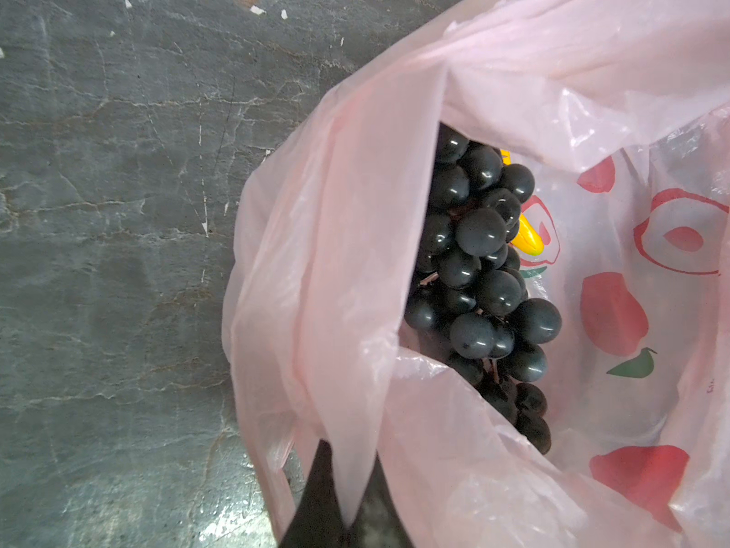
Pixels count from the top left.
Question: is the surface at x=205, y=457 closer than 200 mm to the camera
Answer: Yes.

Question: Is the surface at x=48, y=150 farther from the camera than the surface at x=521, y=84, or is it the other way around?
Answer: surface at x=48, y=150

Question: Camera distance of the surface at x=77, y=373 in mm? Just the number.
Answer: 113

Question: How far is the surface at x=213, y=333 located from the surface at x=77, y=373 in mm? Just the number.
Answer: 50

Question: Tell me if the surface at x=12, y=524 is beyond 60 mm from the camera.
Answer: Yes.

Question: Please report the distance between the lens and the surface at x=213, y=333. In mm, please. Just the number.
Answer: 132

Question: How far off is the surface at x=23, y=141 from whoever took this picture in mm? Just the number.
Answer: 113

